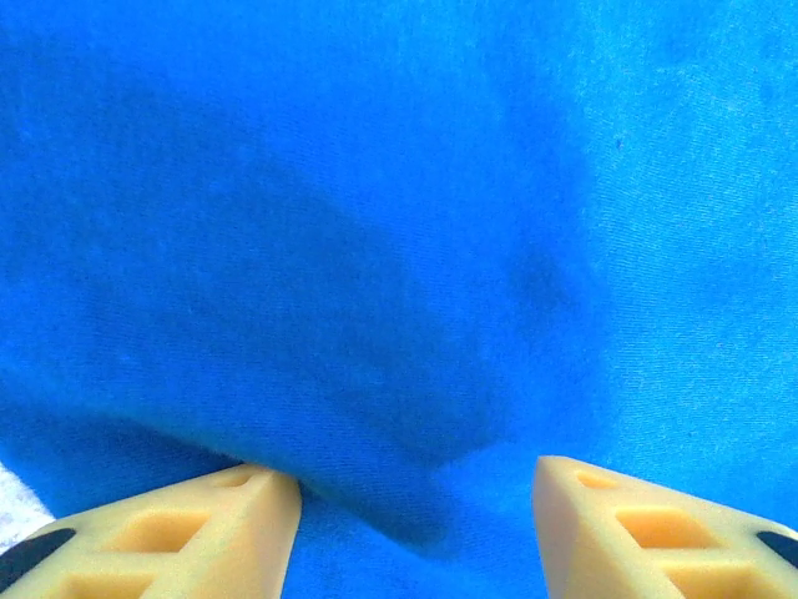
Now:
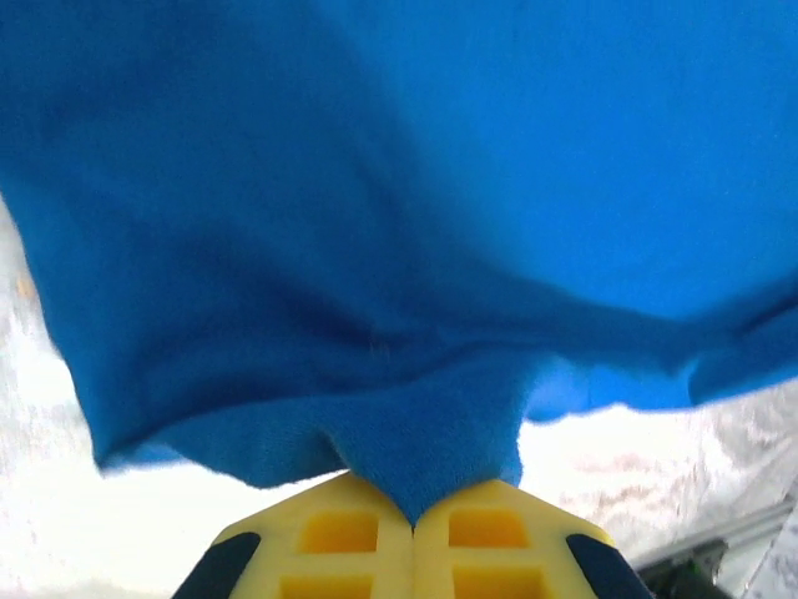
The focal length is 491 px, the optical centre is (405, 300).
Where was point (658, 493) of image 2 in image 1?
out of view
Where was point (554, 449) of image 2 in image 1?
out of view
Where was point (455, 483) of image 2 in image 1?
on the gripper
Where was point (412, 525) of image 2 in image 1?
on the gripper
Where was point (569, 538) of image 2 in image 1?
on the gripper
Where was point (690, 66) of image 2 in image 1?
out of view
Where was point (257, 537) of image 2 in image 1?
on the gripper
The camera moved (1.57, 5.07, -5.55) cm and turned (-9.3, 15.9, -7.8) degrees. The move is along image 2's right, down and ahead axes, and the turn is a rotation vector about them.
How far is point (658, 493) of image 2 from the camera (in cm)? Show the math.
In image 1: out of view, so can't triangulate
Depth: about 41.2 cm
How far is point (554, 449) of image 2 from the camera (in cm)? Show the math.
In image 1: out of view, so can't triangulate
Depth: about 30.0 cm
